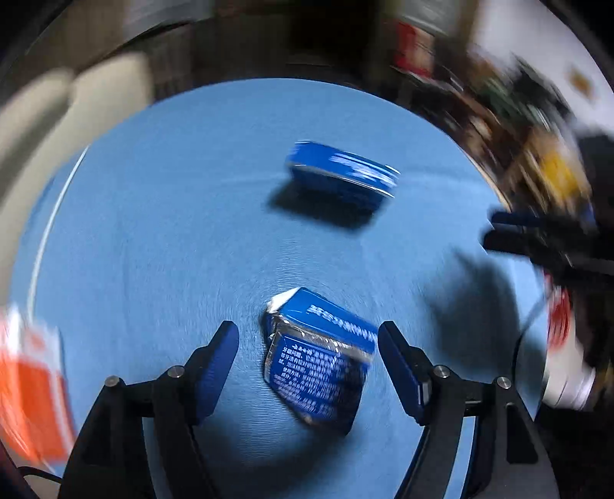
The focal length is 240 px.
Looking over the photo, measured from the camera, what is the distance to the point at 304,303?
120mm

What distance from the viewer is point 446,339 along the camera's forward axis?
13.5 centimetres

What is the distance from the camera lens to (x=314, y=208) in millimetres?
182

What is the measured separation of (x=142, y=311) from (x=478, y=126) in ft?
7.914

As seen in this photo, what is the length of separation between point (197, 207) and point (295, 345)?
0.441 ft

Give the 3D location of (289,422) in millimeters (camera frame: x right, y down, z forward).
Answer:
(-9, 85, 105)

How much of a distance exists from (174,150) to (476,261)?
0.331 meters

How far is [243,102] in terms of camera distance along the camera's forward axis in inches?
11.44

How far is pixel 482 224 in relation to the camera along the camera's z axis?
0.651 feet

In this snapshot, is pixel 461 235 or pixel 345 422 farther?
pixel 461 235

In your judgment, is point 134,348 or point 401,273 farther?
point 401,273

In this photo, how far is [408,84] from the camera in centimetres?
140.0

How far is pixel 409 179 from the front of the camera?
0.218 m

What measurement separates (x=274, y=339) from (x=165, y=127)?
32.2 cm

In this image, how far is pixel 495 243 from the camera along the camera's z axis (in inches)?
5.70

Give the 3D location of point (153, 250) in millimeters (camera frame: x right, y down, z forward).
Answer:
(-114, -10, 150)

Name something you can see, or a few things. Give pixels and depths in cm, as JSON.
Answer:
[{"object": "crushed carton", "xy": [319, 361], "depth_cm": 10.8}]

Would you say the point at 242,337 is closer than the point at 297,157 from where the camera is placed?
Yes
